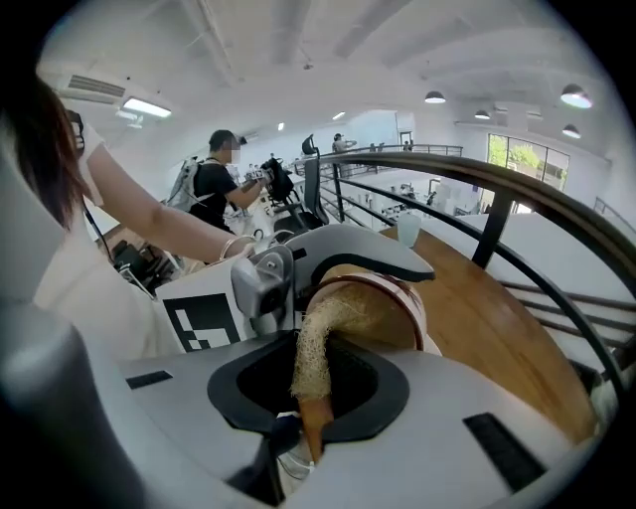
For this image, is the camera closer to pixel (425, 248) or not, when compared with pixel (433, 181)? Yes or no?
Yes

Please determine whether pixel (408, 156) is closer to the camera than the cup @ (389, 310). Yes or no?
No

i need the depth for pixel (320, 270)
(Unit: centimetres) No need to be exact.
11 centimetres

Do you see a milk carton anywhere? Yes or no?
No

